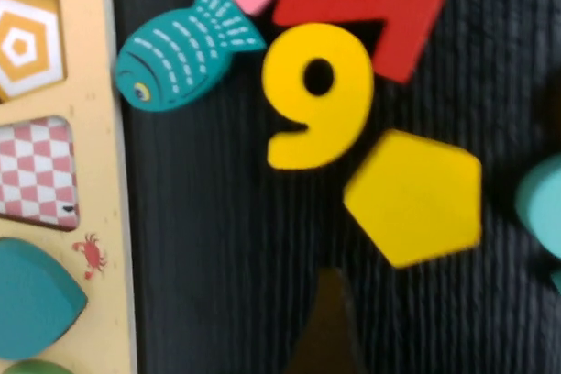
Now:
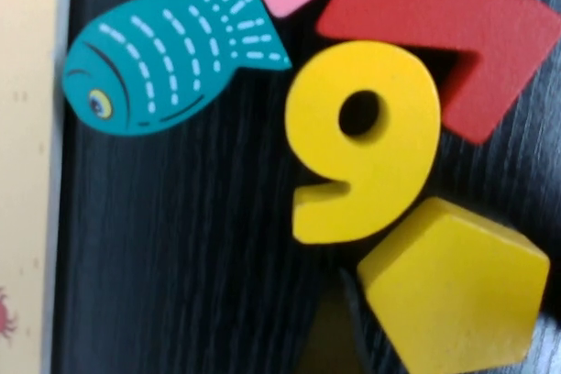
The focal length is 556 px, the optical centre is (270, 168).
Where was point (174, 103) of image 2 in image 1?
[190, 83]
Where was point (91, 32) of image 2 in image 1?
[129, 44]
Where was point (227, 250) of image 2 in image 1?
[245, 191]
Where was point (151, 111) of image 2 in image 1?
[176, 91]
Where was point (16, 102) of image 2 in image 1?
[88, 101]
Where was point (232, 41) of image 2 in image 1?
[220, 35]
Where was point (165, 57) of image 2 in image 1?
[179, 53]
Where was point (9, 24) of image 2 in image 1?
[78, 49]
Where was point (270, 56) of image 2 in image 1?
[248, 41]
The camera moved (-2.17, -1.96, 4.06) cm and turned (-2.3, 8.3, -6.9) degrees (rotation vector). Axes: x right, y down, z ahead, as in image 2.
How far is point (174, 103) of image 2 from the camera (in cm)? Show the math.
Same point in image 1: (190, 83)
Lens distortion: small
Corrected for the turn = (190, 83) rotated by (2.3, -8.3, 6.9) degrees = (117, 43)
Shift in y = 43 - 103 = -60 px
Pixels from centre = 43 - 168 = -125 px
Depth = (focal length · move down - pixels from centre · move ahead) / shift = (556 · (-1.96) - (-125) · 4.06) / (-60) = (-1089.76 - (-507.5)) / (-60) = -582.26 / (-60) = 9.7 cm
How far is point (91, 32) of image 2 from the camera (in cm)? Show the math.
Same point in image 1: (129, 44)
Lens distortion: small
Corrected for the turn = (129, 44) rotated by (2.3, -8.3, 6.9) degrees = (56, -8)
Shift in y = -8 - 32 = -40 px
Pixels from centre = -8 - 168 = -176 px
Depth = (focal length · move down - pixels from centre · move ahead) / shift = (556 · (-1.96) - (-176) · 4.06) / (-40) = (-1089.76 - (-714.56)) / (-40) = -375.2 / (-40) = 9.4 cm
